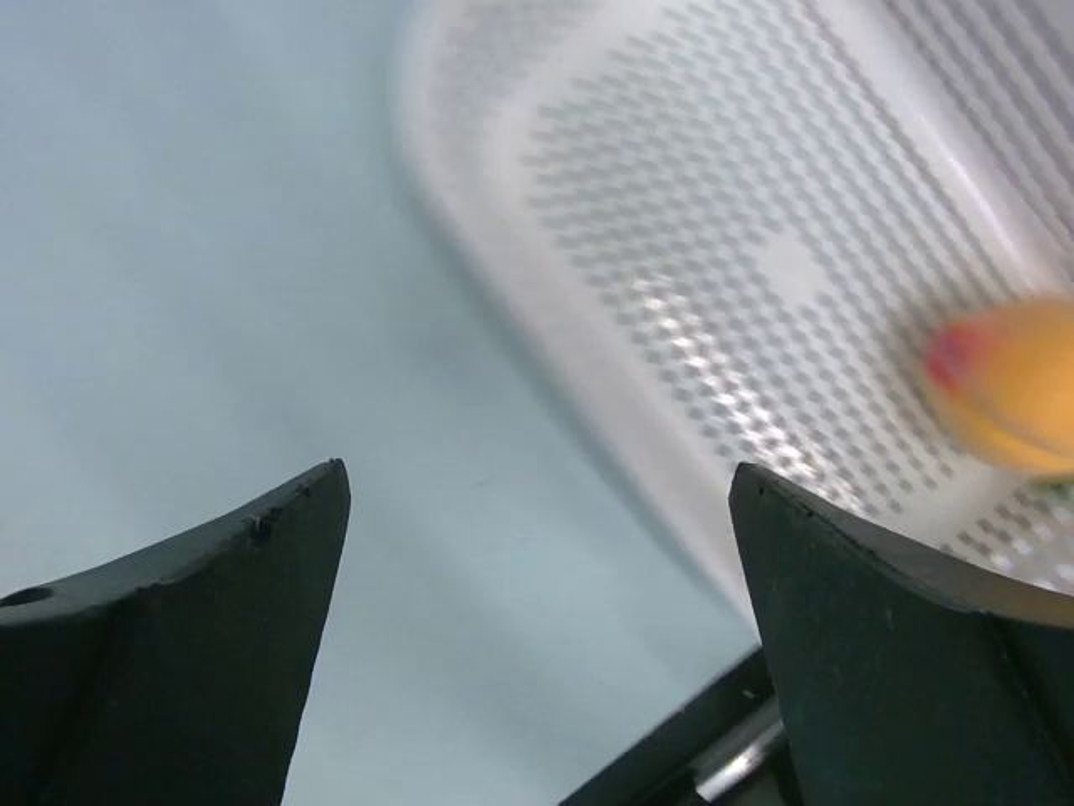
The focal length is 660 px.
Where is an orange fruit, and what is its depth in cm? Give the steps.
Position in the image: (1007, 378)
Opposite edges: (996, 306), (996, 465)
Apparent size = 465 - 306 = 159 px
True size: about 7.4 cm
Depth = focal length * true size / apparent size = 660 * 7.4 / 159 = 30.7 cm
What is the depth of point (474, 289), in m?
0.337
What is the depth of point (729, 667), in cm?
35.4
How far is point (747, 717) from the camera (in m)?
0.357
